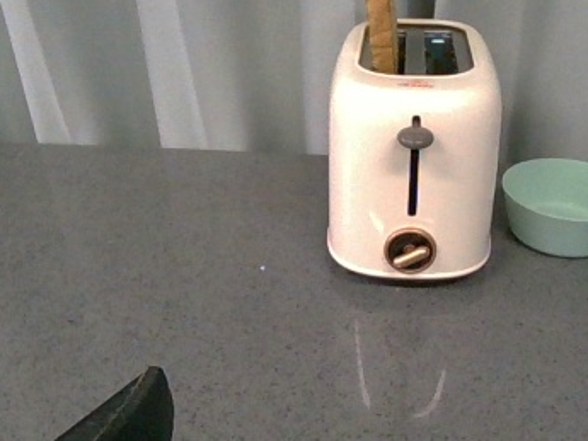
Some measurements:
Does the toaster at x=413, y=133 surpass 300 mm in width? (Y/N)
N
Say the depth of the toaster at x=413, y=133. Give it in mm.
Approximately 459 mm
